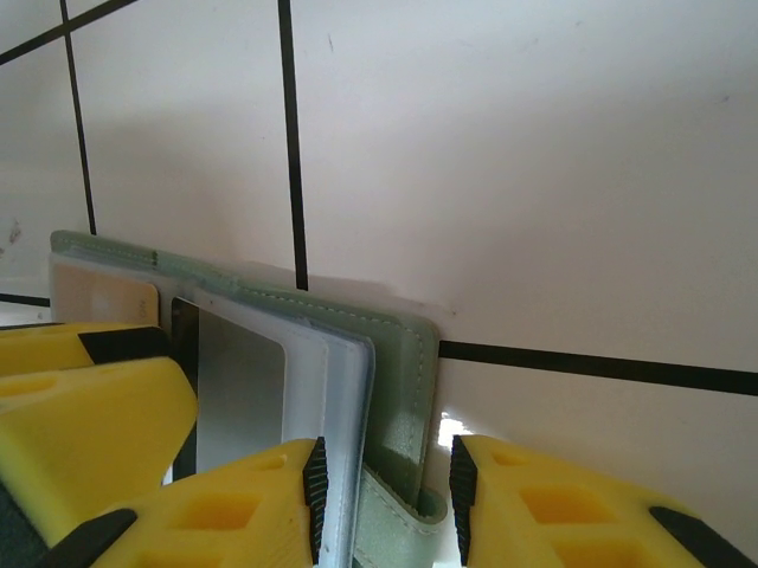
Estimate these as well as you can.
**Question:** Suppose the tan credit card at column 85, row 295 and the wallet at column 400, row 515 swapped spots. In the image, which side of the wallet at column 400, row 515 would the tan credit card at column 85, row 295 then be on: right or left? Answer in JSON.
**Answer:** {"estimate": "right"}

**Question:** Would a depth camera at this viewpoint give the wallet at column 400, row 515 a greater depth reading than the tan credit card at column 85, row 295? Answer in JSON.
**Answer:** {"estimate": "no"}

**Question:** If the tan credit card at column 85, row 295 were removed, would the number of items to the left of the gripper, from the camera's view, go down? Answer in JSON.
**Answer:** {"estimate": "yes"}

**Question:** If y coordinates were measured upward from the bottom edge of the photo, which of the wallet at column 400, row 515 or the tan credit card at column 85, row 295 would have the smaller y? Answer in JSON.
**Answer:** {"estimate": "the wallet"}

